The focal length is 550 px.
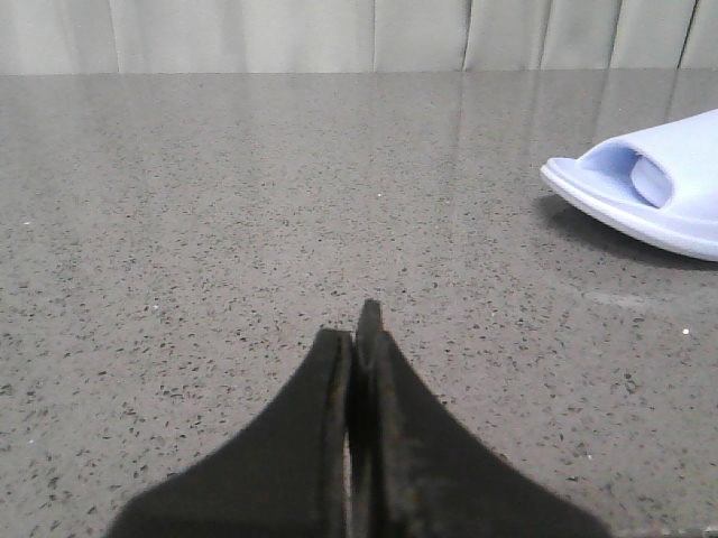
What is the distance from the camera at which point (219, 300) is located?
0.846 feet

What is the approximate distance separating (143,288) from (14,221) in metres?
0.125

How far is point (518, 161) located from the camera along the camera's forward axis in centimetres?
42.0

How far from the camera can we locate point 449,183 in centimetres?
38.3

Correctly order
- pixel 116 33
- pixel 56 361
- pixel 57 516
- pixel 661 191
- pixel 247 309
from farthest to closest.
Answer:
pixel 116 33
pixel 661 191
pixel 247 309
pixel 56 361
pixel 57 516

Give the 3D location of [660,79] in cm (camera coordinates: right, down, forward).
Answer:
(36.3, -20.0, 67.1)

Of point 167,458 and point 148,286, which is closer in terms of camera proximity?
point 167,458

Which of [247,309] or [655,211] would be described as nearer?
[247,309]

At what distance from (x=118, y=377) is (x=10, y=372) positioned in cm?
4.3

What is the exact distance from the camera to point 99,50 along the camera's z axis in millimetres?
676

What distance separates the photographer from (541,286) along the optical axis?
268mm

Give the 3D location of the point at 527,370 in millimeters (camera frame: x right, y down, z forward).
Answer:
(66, 49, 216)

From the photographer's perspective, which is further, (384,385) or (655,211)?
(655,211)

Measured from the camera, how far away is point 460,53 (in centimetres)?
70.2

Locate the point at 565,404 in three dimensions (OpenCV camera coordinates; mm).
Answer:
(75, 58, 201)

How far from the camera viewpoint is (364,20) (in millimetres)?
678

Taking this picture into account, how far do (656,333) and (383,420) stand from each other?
20.1cm

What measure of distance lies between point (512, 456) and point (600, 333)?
0.275 ft

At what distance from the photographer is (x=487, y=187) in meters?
0.376

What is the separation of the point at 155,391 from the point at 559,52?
0.681 meters

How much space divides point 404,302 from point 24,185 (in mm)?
287

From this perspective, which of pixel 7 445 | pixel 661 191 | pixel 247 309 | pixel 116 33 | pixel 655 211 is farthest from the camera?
pixel 116 33

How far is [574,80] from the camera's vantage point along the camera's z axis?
670 millimetres
